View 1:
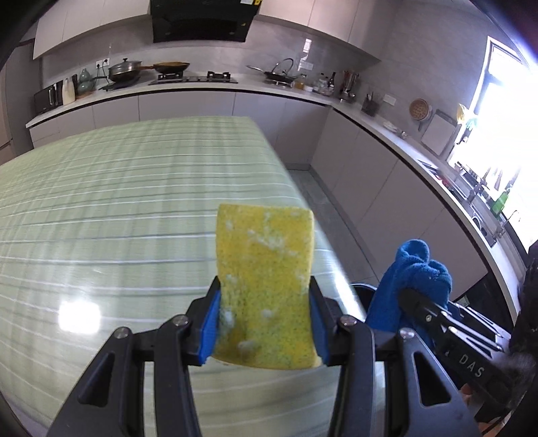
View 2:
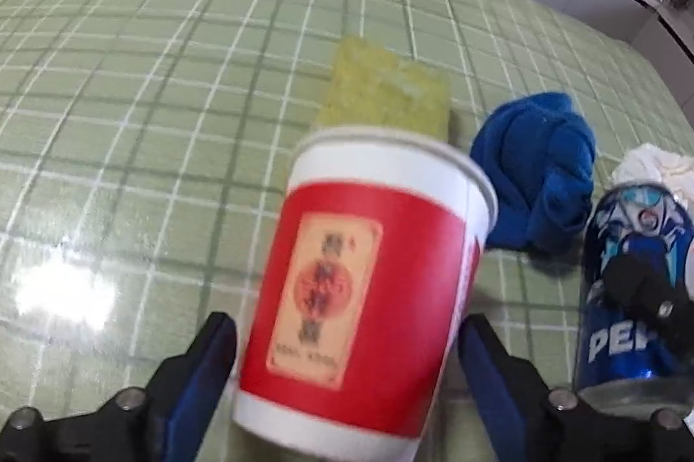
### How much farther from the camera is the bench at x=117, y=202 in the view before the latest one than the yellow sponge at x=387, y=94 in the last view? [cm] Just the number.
6.9

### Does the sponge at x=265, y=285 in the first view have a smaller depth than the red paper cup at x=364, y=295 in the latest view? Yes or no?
no

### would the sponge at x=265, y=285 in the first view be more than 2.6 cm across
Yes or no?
yes

